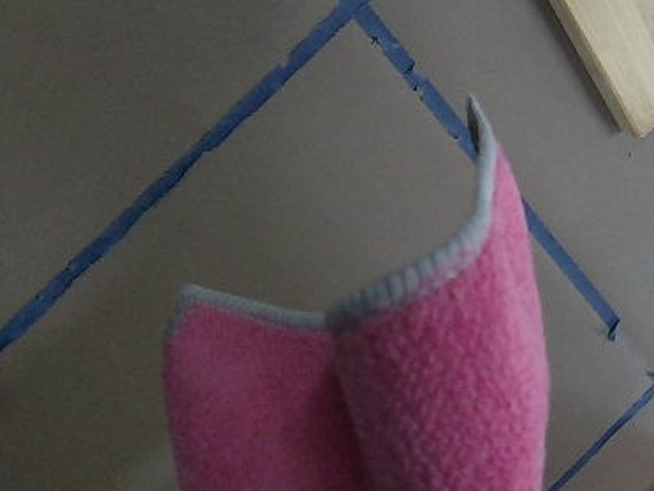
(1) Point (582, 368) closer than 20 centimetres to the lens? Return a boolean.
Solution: false
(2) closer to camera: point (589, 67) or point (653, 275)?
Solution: point (589, 67)
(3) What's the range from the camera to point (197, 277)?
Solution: 43.2 centimetres
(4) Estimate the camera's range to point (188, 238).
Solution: 42.0 centimetres
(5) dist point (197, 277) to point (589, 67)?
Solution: 24.5 centimetres
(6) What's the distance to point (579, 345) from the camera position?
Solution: 55.8 centimetres
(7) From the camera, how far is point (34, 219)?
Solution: 38.9 centimetres
